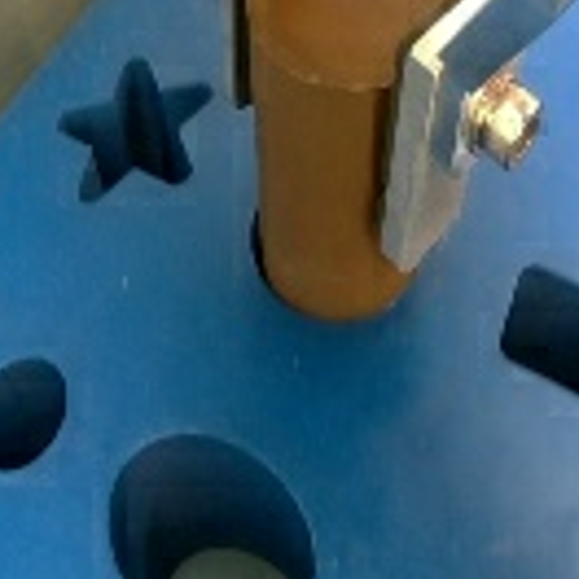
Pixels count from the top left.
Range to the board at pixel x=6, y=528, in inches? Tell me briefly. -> The camera sees the board at pixel x=6, y=528 at a depth of 5.7 in.
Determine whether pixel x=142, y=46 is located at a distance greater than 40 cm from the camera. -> No
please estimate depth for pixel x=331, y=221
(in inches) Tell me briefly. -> Pixel x=331, y=221 lies at roughly 5.8 in from the camera.
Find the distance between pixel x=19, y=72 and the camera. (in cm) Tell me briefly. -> From the viewpoint of this photo, pixel x=19, y=72 is 26.6 cm away.
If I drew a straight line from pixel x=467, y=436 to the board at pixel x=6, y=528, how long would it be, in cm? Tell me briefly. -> The vector from pixel x=467, y=436 to the board at pixel x=6, y=528 has a length of 9.8 cm.
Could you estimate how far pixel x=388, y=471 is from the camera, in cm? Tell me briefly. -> Pixel x=388, y=471 sits 14.4 cm from the camera.
